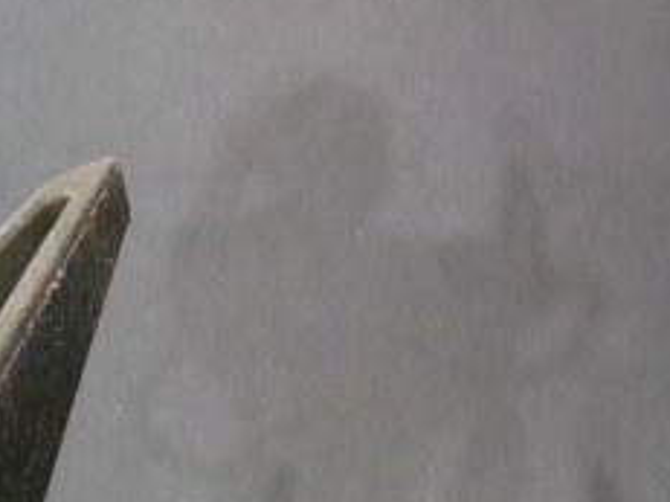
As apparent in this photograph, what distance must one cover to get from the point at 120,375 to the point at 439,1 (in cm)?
18.9

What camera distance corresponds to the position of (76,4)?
1.263 ft

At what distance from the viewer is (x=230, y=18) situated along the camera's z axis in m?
0.379

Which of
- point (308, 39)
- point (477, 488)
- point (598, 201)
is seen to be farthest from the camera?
point (308, 39)

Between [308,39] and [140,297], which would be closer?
[140,297]

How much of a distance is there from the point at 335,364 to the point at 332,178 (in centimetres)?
7.0

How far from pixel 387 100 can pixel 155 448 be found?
0.154 meters

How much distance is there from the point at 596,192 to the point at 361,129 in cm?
9.3

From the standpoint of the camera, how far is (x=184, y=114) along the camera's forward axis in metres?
0.369

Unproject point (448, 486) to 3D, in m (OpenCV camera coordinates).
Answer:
(0.039, 0.080, 0.323)

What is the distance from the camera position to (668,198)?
1.131 ft

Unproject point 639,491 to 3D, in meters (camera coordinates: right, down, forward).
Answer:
(0.105, 0.083, 0.317)

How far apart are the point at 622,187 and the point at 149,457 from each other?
0.197 m

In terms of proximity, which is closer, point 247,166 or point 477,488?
point 477,488

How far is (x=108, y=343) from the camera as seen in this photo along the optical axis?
0.346m

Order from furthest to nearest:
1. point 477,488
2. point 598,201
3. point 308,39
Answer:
1. point 308,39
2. point 598,201
3. point 477,488

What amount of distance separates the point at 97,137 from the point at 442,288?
0.144 meters

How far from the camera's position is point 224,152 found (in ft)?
1.192

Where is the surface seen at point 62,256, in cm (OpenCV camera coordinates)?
(-2.9, 0.1, 10.3)

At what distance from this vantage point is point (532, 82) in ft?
1.189

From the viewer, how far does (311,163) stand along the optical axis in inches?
14.15

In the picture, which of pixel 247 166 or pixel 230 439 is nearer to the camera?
pixel 230 439

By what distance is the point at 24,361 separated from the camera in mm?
94
